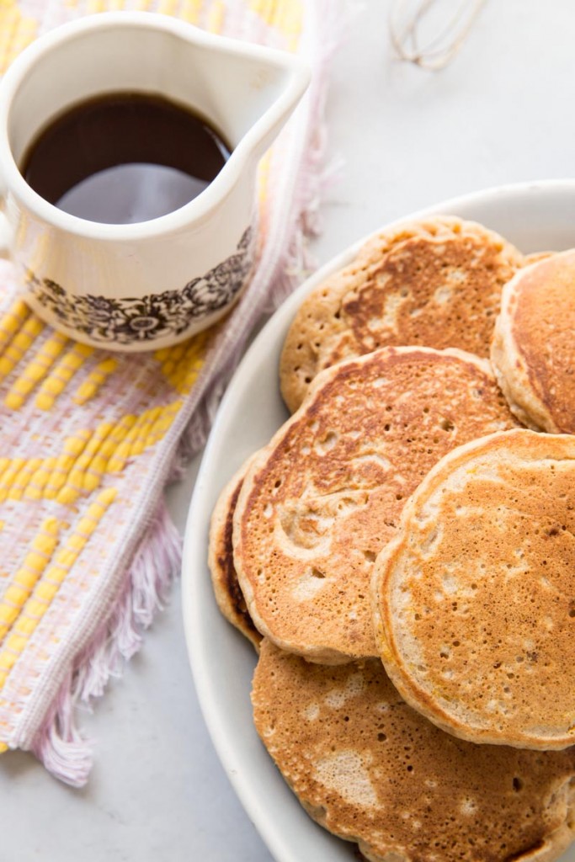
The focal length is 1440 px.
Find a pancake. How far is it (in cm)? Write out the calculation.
Pixel: (350, 490)
Opposite edges: (262, 632), (435, 350)
Apparent size = √((435 − 262)² + (632 − 350)²) = 331 px
True size ≈ 10.0 cm
Depth = focal length × true size ÷ apparent size = 1440 × 10.0 ÷ 331 = 43.5 cm
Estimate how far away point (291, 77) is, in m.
0.414
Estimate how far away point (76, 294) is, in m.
0.440
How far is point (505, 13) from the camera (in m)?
0.523
